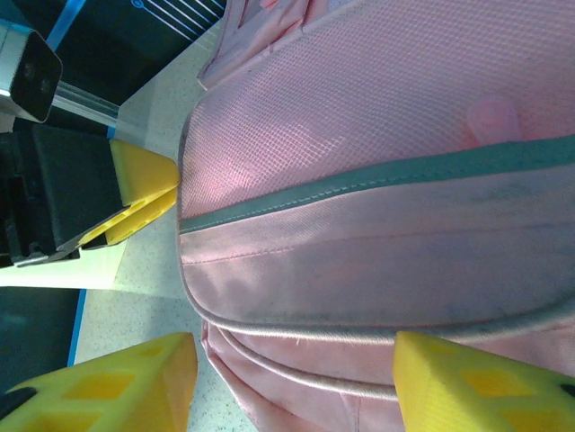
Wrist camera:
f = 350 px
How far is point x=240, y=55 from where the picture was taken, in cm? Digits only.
22.4
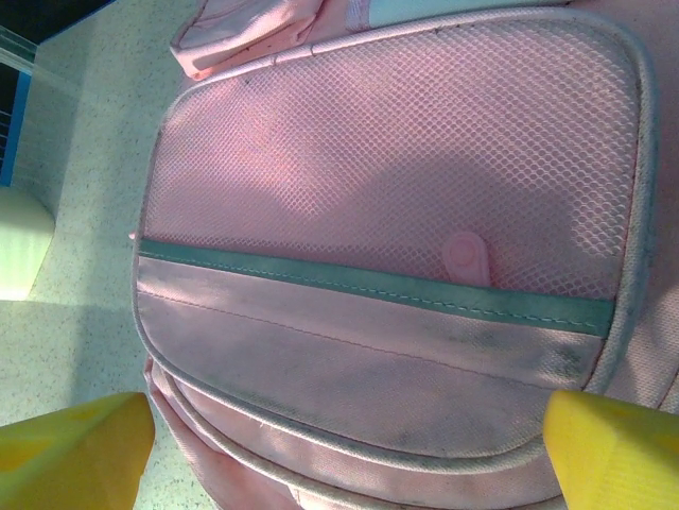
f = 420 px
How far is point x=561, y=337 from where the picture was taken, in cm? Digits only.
11.1
